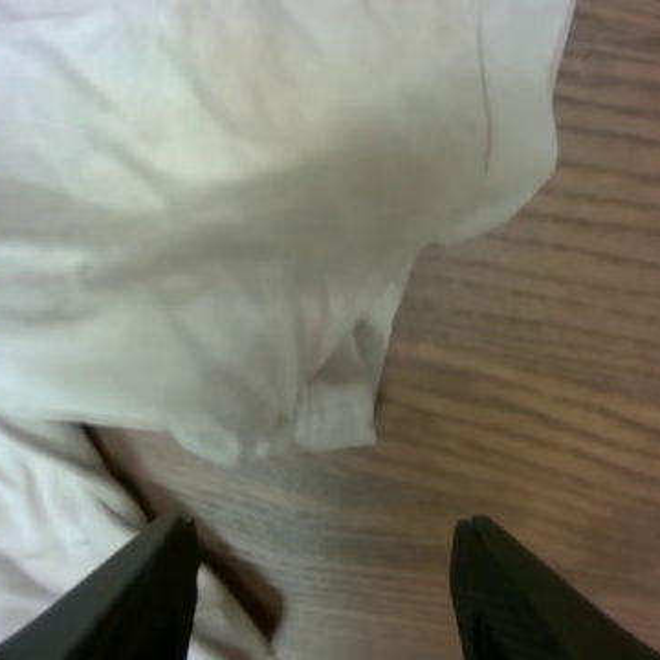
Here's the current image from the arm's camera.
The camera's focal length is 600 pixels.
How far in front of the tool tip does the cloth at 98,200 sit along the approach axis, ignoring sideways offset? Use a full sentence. The remaining forward travel before the fingers are even with the cloth at 98,200 is 13.5 cm.
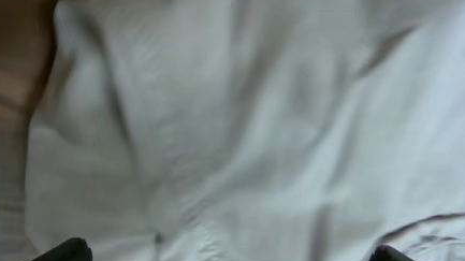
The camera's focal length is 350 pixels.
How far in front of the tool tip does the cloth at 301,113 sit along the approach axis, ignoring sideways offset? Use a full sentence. The remaining forward travel before the fingers are even with the cloth at 301,113 is 9.7 cm.
